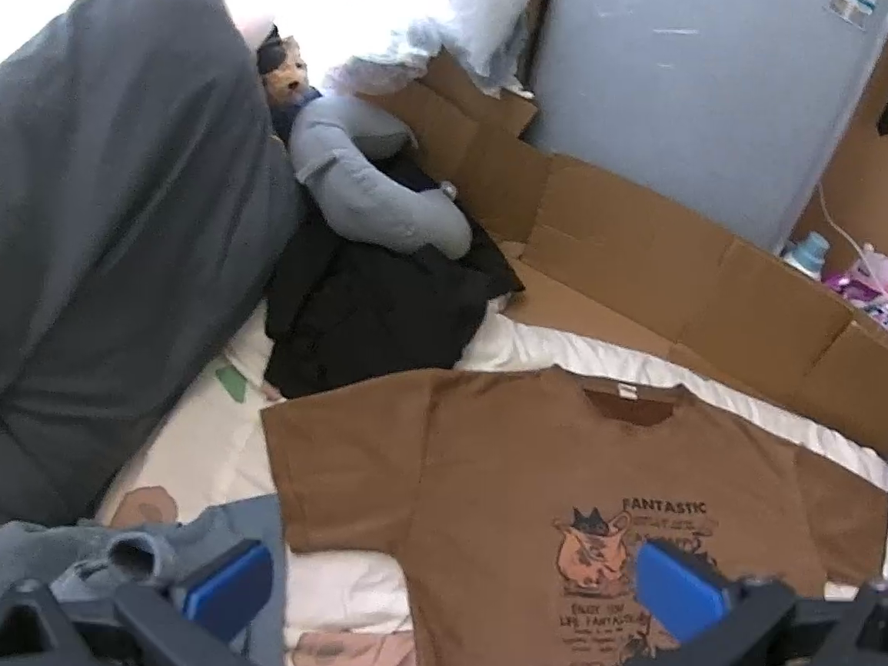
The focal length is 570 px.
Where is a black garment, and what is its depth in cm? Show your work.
Location: (354, 311)
Endpoints: (268, 300), (485, 310)
Size in the image = sqrt((485 - 268)^2 + (310 - 300)^2) = 217 px
True size: about 26.3 cm
Depth = focal length * true size / size in the image = 570 * 26.3 / 217 = 69.1 cm
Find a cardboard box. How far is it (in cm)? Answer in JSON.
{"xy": [619, 263], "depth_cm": 83.3}
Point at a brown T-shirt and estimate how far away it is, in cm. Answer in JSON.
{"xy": [517, 495], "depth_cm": 61.5}
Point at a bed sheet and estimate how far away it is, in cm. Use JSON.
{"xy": [204, 457], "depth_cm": 57.7}
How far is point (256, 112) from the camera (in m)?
0.56
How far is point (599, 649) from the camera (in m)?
0.52
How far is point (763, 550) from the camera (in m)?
0.62
